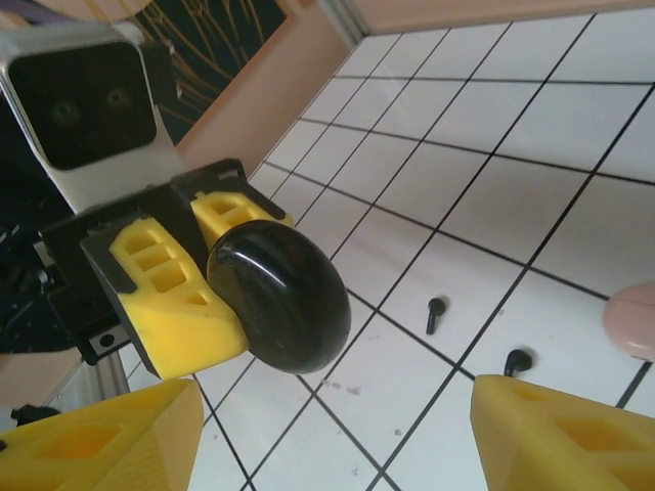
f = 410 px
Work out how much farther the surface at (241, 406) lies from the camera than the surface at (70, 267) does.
0.280 metres more distance.
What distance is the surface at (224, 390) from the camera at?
The surface at (224, 390) sits about 0.463 metres away.
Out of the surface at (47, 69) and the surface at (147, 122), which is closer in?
The surface at (47, 69) is in front.
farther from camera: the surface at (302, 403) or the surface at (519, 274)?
It would be the surface at (302, 403).
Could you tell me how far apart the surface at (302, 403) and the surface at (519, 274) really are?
About 0.230 metres, straight-line.
